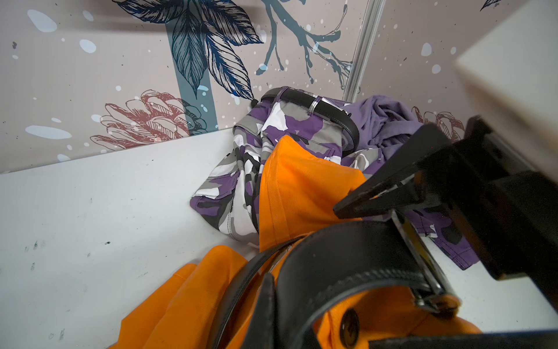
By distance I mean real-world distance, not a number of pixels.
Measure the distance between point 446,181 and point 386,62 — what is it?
28.45 inches

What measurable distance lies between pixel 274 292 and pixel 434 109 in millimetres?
743

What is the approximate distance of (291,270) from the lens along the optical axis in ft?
0.25

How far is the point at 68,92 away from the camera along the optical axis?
416 millimetres

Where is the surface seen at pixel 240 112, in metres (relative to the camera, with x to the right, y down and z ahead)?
(-0.122, -0.178, 0.648)

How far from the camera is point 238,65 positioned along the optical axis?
573 mm

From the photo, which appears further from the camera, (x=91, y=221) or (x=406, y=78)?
(x=406, y=78)

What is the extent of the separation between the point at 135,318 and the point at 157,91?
469 mm

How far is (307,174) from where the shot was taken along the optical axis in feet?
1.07

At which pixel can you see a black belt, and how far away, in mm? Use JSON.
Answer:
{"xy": [347, 251], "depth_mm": 74}

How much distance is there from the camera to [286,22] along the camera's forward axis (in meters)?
0.58

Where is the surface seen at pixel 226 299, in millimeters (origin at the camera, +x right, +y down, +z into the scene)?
(-51, 119, 193)

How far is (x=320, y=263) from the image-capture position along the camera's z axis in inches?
2.87

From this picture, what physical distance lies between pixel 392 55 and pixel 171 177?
0.77 meters

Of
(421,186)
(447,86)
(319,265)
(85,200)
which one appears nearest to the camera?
(319,265)

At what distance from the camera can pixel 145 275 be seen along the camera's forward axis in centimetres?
27.5

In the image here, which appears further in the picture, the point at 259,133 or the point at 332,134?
the point at 259,133

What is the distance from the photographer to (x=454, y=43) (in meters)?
0.52
